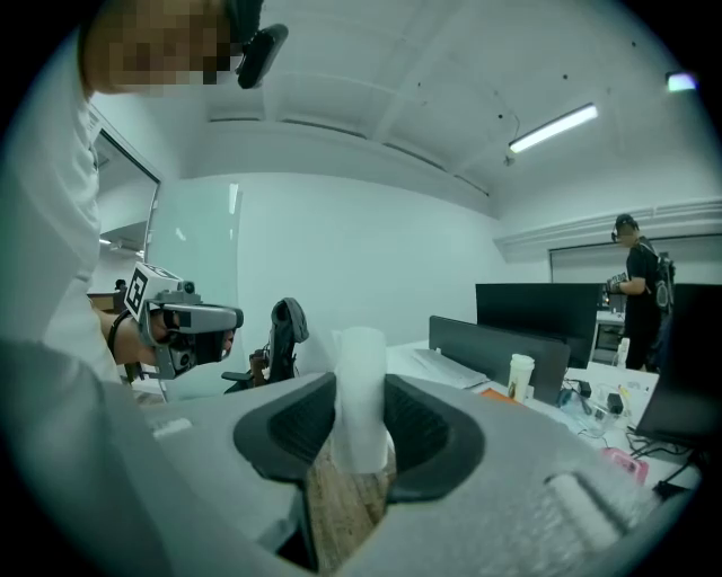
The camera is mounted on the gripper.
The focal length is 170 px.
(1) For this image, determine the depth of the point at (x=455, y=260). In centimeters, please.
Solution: about 247.8 cm
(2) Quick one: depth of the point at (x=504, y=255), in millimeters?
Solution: about 3146 mm
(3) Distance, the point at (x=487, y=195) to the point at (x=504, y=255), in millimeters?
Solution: about 1491 mm
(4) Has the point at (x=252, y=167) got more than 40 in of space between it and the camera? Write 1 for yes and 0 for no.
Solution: 1
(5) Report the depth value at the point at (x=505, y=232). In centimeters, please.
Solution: about 296.7 cm
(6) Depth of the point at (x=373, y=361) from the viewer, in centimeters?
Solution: about 10.2 cm
